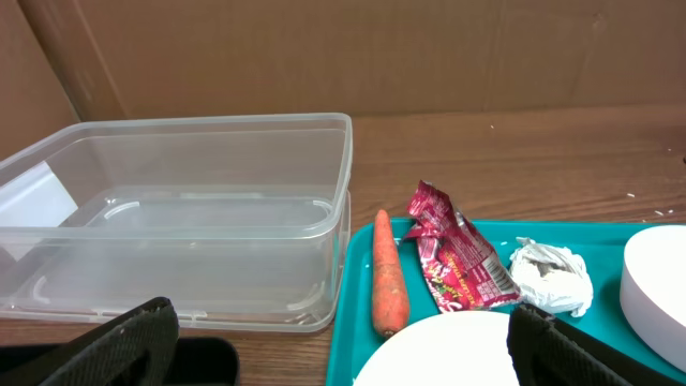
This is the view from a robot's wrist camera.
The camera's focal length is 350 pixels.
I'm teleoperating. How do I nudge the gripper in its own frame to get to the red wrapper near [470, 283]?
101 mm right, then 114 mm down, then 146 mm forward

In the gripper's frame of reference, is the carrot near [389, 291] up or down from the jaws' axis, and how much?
108 mm down

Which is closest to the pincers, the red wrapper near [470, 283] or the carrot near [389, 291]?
the carrot

